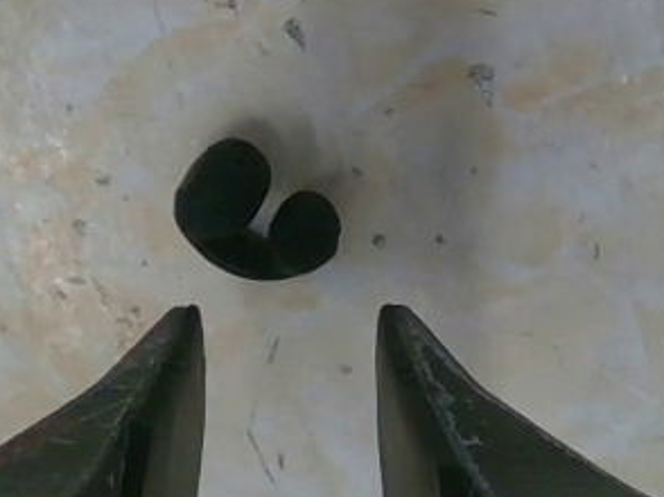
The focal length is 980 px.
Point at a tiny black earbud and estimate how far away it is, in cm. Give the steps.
Location: (226, 181)
Edges: (187, 171), (317, 265)
Size in the image = sqrt((317 - 187)^2 + (265 - 171)^2) = 160 px
Physical size ≈ 2.6 cm
Distance from the camera = focal length * physical size / size in the image = 980 * 2.6 / 160 = 15.9 cm
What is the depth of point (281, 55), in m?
0.155
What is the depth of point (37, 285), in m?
0.179
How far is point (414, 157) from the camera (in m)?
0.157
